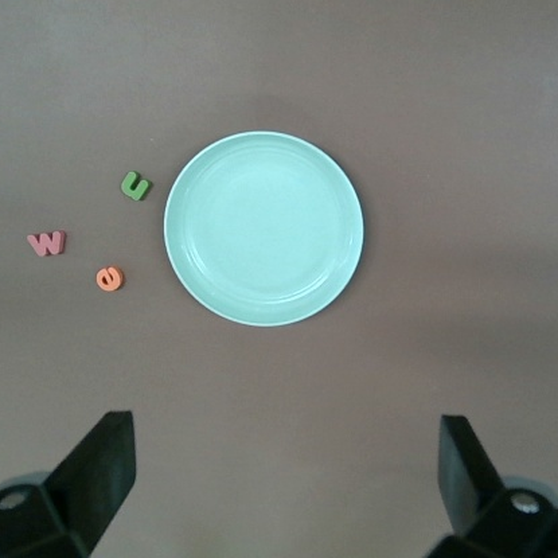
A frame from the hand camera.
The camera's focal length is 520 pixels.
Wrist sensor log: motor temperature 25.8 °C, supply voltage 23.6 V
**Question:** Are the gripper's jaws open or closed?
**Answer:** The gripper's jaws are wide open.

**Question:** I need to center on the green plate at pixel (x=265, y=229). Shift left or right?
**Answer:** Confirmed: left.

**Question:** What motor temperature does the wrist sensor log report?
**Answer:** 25.8 °C

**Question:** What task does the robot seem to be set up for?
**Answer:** Tabletop pick and place

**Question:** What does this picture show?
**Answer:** A top-down view of a plain grey-brown surface with a round mint-green plate, three small colourful letters to its left, and two dark gripper fingers at the bottom edge.

**Question:** As seen by the hand camera, should the hand move up or down to line up on the green plate at pixel (x=265, y=229)?
**Answer:** Up, as the camera sees it.

